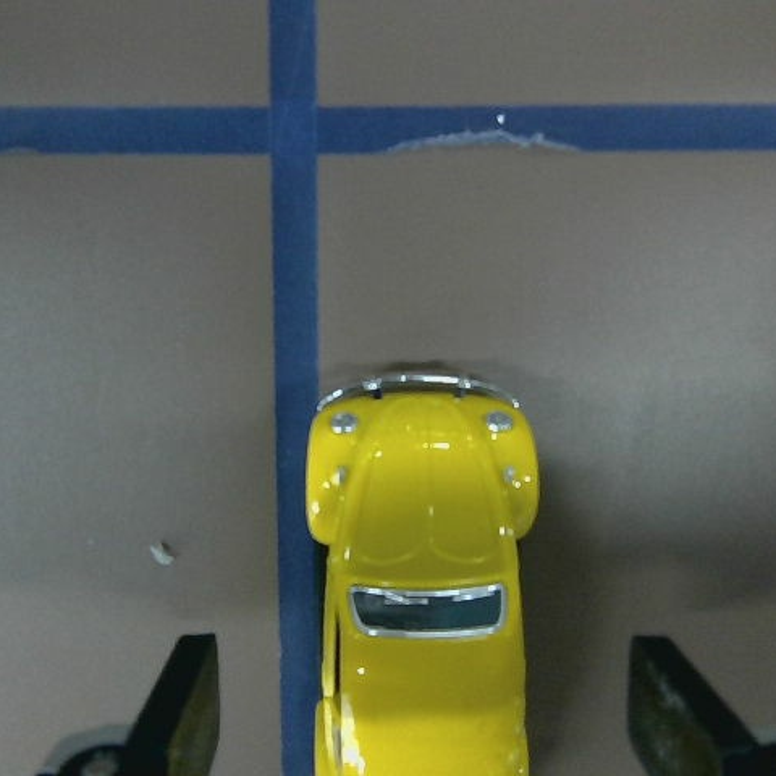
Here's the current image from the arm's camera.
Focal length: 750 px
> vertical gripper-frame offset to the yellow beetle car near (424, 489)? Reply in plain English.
Nudge it 1.6 in up.
